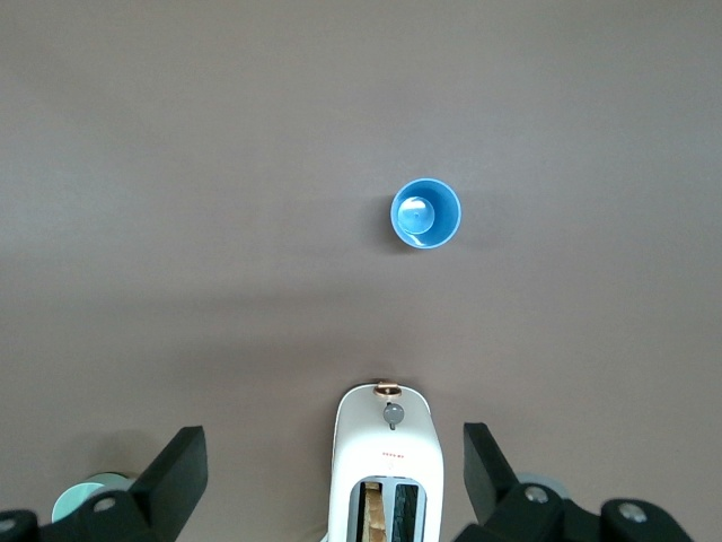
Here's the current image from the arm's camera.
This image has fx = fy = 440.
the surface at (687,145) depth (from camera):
610 mm
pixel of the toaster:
(384,463)
